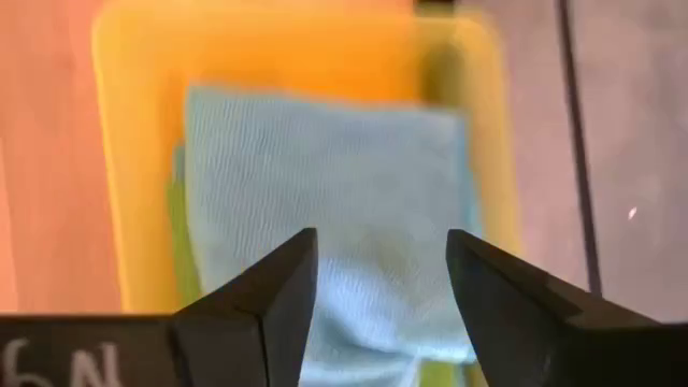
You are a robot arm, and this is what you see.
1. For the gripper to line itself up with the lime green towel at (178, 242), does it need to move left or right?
left
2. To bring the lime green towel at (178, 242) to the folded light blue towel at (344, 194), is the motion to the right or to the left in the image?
right
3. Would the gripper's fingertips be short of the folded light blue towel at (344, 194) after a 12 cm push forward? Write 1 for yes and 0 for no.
0
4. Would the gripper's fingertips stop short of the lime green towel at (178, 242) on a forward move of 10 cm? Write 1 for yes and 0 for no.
0
